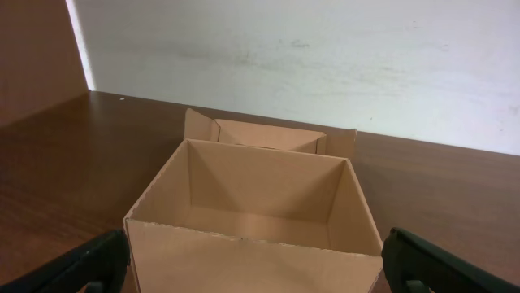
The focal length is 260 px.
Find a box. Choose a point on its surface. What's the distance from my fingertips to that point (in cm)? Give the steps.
Where the fingertips would meet: pixel (258, 240), depth ≈ 9.5 cm
Box: pixel (248, 219), depth ≈ 34.2 cm
Forward = object depth - fingertip depth = 34.2 - 9.5 = 24.7 cm
Right of the fingertips ≈ -1.6 cm
Down from the fingertips ≈ 5.9 cm
Straight-line distance = sqrt(forward^2 + right^2 + down^2) = sqrt(24.7^2 + (-1.6)^2 + 5.9^2) = 25.4 cm
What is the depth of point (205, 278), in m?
0.216
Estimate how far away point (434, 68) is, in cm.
52.5
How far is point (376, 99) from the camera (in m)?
0.576
